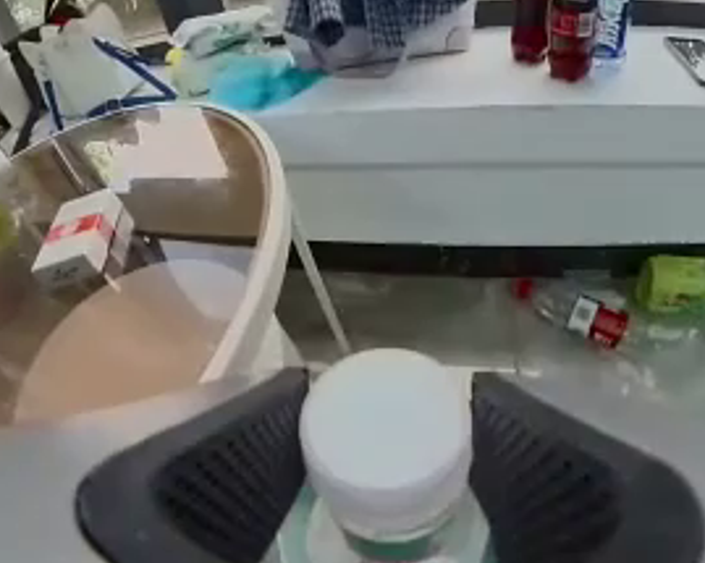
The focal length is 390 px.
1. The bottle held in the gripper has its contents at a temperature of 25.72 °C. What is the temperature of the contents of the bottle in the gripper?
25.72 °C
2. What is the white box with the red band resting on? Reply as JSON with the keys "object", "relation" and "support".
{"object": "white box with red band", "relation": "on", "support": "round glass-topped table"}
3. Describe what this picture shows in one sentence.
A dark two-jawed gripper holds a white-capped bottle in a cluttered room, with a round glass-topped table on the left, a white ledge holding drinks and other items behind, and an empty bottle lying on the floor.
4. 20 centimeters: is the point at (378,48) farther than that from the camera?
yes
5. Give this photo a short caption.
Gripper holding a white-capped bottle
